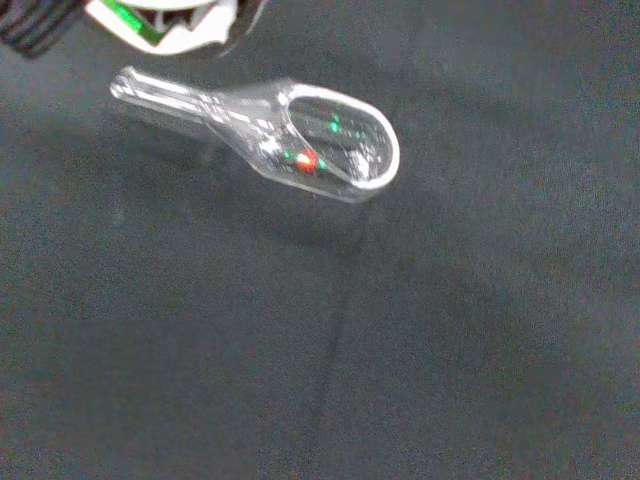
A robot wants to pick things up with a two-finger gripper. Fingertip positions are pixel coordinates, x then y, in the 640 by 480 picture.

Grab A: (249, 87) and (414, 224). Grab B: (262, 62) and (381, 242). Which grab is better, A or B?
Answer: B

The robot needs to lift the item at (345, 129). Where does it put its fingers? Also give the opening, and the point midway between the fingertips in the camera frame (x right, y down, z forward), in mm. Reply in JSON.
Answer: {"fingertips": [[248, 202], [359, 87]], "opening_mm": 70, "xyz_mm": [-6, -39, 237]}

